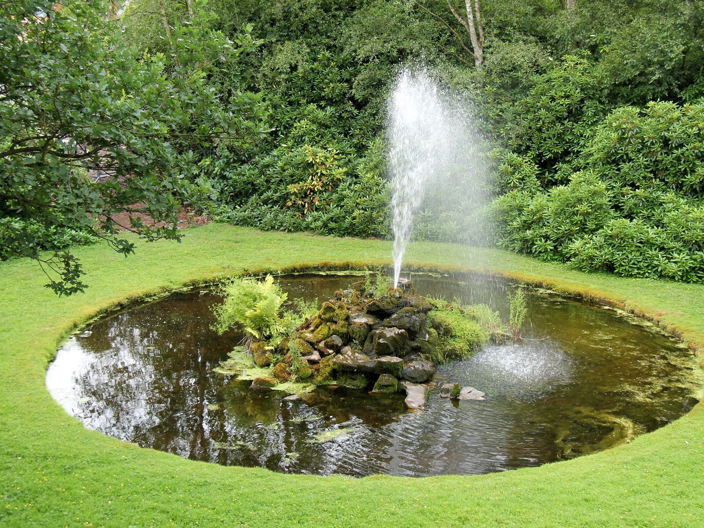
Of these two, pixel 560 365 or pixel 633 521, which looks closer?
pixel 633 521

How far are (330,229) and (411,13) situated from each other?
818 cm

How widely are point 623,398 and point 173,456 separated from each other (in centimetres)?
579

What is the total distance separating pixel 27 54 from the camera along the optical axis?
4793 mm

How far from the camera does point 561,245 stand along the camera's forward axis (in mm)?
14712

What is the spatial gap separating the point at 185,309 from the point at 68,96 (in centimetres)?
761

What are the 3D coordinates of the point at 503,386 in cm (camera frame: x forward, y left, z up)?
(854, -215, -175)

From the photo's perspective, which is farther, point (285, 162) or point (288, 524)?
point (285, 162)

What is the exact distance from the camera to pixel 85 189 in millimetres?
4671

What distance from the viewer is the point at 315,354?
9.15 meters

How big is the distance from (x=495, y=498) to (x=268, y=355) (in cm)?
465

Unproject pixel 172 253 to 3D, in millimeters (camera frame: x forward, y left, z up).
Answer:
(15323, 4568, 271)

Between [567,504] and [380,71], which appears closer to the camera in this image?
[567,504]

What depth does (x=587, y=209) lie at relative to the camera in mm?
14410

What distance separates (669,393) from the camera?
818cm

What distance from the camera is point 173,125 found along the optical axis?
5.38 meters

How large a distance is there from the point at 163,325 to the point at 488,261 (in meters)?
7.84

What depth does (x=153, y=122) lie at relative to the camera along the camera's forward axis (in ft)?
16.1

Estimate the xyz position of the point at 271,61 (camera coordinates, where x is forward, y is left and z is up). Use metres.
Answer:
(20.73, 2.77, 6.95)

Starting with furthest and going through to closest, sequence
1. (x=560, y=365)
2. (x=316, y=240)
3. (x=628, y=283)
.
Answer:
(x=316, y=240), (x=628, y=283), (x=560, y=365)

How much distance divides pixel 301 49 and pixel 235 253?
29.2 feet

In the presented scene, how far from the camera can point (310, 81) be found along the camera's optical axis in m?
21.3

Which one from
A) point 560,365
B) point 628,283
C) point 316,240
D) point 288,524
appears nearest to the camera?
point 288,524
